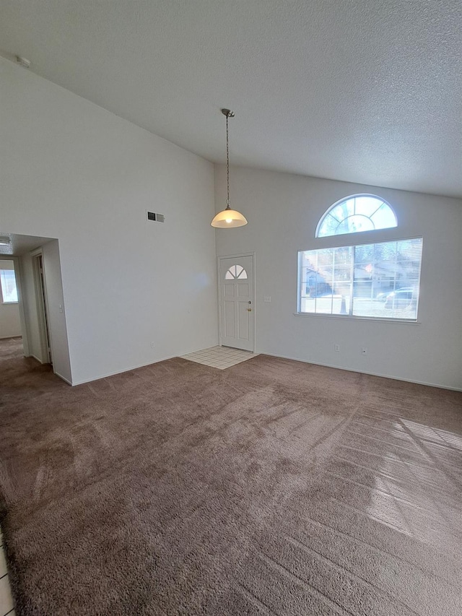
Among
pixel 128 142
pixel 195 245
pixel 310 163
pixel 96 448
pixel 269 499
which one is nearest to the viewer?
pixel 269 499

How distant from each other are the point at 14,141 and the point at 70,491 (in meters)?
4.12

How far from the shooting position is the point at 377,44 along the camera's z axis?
145cm

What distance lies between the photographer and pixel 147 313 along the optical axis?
489 centimetres

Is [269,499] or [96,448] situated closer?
[269,499]

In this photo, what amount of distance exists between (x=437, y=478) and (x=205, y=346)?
4.73 meters

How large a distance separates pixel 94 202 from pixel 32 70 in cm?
165

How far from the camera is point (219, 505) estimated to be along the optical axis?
1.78m

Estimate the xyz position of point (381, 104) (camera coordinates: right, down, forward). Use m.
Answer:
(1.13, -1.53, 1.90)

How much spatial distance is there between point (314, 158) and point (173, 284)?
11.1 feet

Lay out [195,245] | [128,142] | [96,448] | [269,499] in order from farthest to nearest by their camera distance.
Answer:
[195,245] > [128,142] > [96,448] > [269,499]

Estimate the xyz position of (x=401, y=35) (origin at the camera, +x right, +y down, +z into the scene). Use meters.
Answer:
(0.91, -1.45, 1.35)

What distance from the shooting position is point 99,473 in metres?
2.12

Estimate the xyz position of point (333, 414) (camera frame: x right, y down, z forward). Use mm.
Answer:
(1197, 1252, 2957)

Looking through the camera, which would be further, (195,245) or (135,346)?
(195,245)

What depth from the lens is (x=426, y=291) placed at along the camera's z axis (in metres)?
3.62

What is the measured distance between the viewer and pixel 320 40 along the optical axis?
1.60m

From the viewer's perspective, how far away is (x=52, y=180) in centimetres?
360

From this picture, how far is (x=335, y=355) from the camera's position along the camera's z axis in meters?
4.54

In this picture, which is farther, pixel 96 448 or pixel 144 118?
pixel 144 118

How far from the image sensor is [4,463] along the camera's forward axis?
7.48 feet

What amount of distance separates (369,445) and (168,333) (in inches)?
157

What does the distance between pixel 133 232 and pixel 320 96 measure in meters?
3.54
